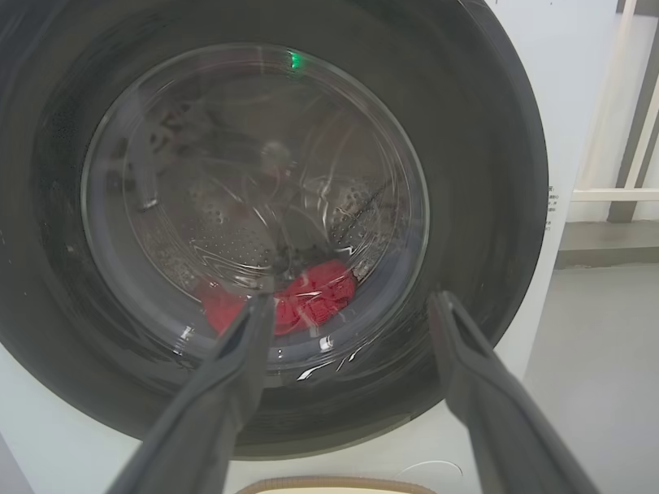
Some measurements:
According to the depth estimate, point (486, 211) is 315 mm from the camera.
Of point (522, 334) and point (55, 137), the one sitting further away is point (522, 334).
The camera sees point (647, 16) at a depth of 1068 mm.
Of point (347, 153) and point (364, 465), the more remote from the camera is point (364, 465).
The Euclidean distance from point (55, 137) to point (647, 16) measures 1512 mm.
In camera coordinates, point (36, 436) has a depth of 420 mm.
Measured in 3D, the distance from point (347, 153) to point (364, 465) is 377 mm.
